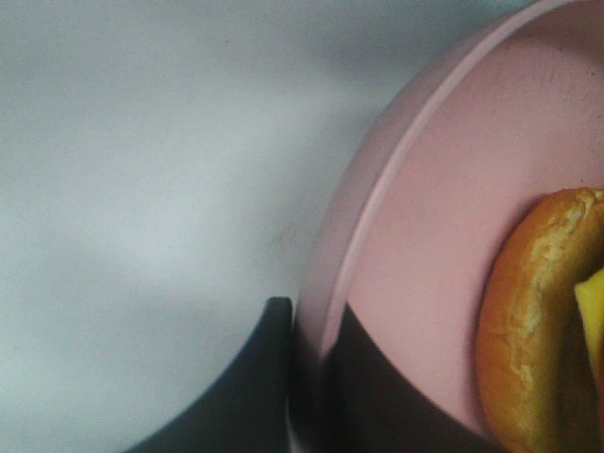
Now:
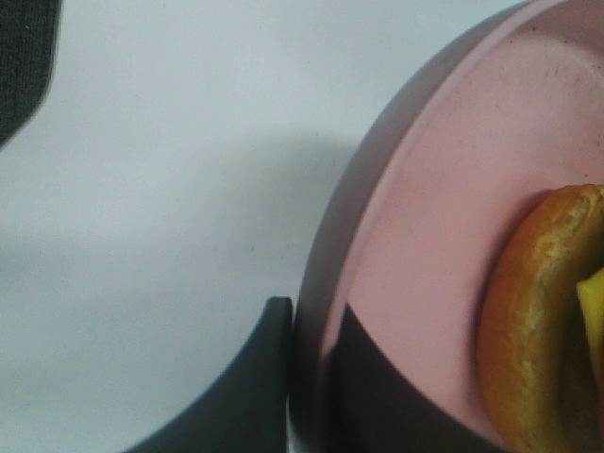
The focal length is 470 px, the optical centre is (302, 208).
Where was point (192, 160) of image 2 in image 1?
out of view
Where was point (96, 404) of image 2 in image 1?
out of view
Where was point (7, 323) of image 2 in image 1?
out of view
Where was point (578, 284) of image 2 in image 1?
moved
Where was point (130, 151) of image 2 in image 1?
out of view
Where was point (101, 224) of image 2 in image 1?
out of view
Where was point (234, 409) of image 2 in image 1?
on the gripper
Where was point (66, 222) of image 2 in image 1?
out of view
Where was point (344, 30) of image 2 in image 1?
out of view
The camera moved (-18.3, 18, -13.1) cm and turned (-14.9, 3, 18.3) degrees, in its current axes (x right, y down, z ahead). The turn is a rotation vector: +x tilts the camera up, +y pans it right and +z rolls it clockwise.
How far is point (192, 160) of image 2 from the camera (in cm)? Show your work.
Same point in image 1: out of view, so can't triangulate
Estimated depth ≈ 25.5 cm
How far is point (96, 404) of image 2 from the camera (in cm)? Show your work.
Same point in image 1: out of view, so can't triangulate
Estimated depth ≈ 24.8 cm
